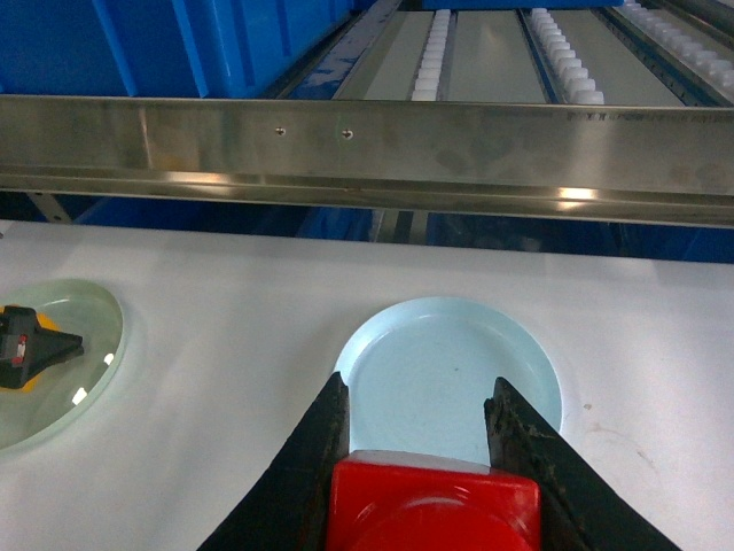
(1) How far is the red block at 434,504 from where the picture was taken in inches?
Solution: 2.6
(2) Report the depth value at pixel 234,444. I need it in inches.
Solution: 14.6
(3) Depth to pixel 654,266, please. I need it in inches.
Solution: 18.8
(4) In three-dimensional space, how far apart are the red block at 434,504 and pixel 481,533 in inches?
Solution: 0.3
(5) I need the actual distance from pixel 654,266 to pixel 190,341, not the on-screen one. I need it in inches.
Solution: 18.8
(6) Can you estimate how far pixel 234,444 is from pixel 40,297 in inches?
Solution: 11.2
